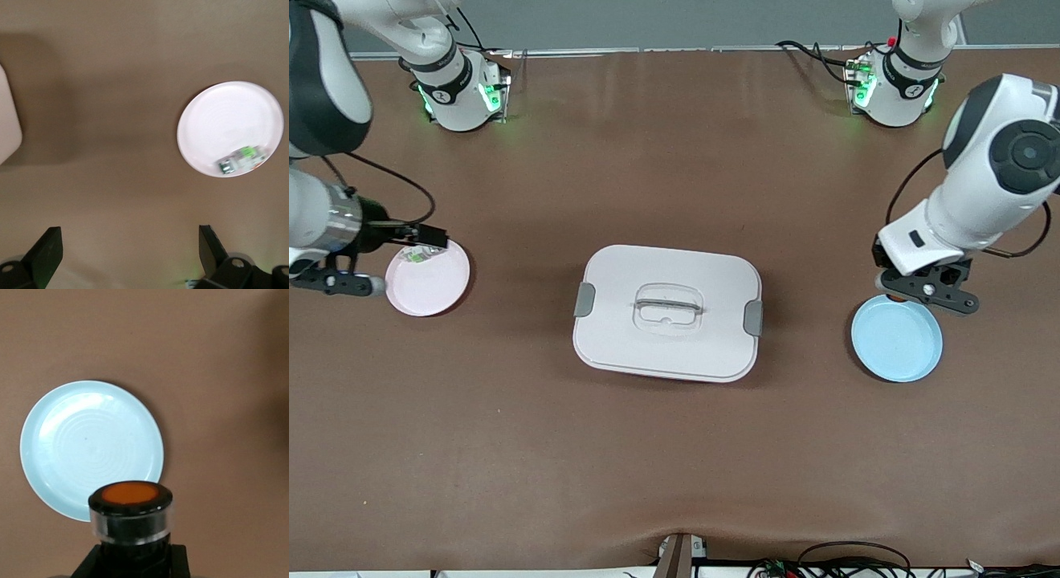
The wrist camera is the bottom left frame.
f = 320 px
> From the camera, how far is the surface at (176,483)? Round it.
approx. 43 cm
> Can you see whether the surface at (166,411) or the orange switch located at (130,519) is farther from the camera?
the surface at (166,411)
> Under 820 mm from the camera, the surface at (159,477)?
yes
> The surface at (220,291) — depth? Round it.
approx. 38 cm
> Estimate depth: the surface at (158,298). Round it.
approx. 39 cm
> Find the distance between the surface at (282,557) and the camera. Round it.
approx. 43 cm
